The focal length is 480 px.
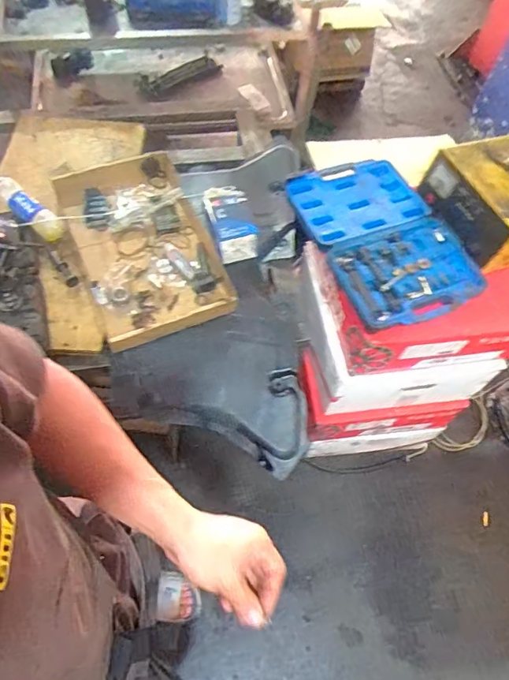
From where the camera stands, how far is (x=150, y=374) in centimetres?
113.0

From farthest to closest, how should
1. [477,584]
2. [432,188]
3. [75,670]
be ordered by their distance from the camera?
[477,584]
[432,188]
[75,670]

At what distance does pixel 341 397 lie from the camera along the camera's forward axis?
123.3 centimetres

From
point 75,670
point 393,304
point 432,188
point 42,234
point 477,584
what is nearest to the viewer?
point 75,670

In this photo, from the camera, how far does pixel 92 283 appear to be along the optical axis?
120.2cm

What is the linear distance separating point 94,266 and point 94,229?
104 mm

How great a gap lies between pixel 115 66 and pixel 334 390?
1.517 metres

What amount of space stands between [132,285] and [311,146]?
24.50 inches

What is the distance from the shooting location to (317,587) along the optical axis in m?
1.486

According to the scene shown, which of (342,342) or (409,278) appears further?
(342,342)

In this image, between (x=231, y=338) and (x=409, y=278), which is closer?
(x=409, y=278)

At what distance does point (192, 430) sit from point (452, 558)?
36.45 inches

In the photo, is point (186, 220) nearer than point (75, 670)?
No

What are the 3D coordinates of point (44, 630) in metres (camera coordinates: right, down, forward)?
(-0.144, 0.199, 0.331)

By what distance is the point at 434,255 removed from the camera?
107.4 centimetres

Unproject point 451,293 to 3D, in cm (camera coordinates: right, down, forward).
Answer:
(41.4, -9.7, 101.9)

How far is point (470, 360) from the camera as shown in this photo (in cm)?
116.9

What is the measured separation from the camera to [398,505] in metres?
1.607

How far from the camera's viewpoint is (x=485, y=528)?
1.595m

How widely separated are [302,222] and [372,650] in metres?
1.233

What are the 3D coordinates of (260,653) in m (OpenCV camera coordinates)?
(0.017, 0.905, 1.397)

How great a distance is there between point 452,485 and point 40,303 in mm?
1409

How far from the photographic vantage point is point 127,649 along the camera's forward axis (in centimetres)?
49.7
